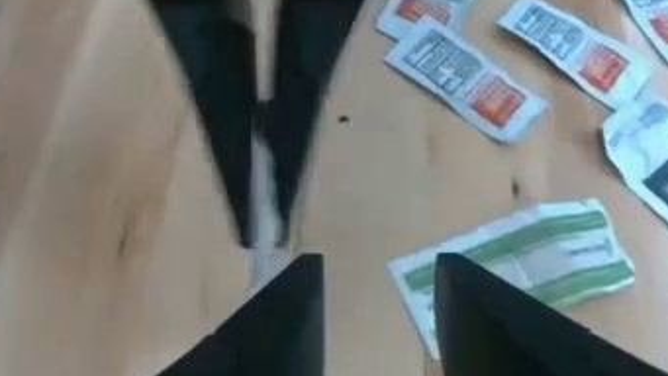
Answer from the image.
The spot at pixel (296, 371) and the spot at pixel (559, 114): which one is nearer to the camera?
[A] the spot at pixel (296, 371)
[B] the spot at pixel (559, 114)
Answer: [A]
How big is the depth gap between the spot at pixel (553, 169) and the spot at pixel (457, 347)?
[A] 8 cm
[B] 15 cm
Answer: [B]
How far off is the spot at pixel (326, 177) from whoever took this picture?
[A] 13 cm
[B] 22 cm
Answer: [B]
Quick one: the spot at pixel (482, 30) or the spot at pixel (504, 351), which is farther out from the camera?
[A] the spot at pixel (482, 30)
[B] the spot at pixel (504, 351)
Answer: [A]
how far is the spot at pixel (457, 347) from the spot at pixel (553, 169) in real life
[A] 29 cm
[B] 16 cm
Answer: [B]
